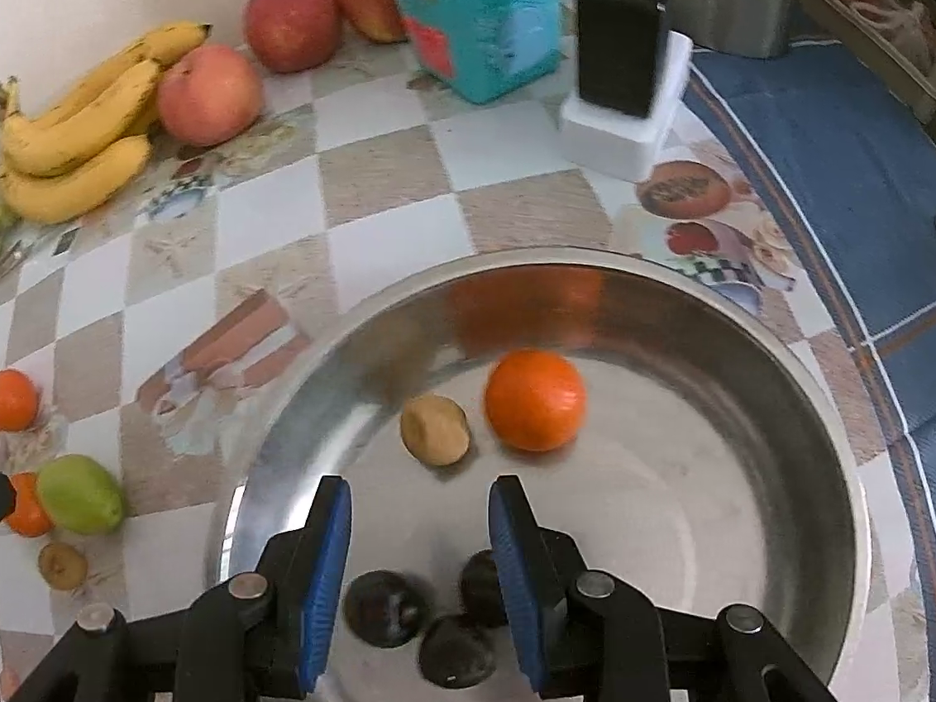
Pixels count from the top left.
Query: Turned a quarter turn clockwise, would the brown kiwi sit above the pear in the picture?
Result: no
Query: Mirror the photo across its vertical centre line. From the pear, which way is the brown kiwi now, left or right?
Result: left
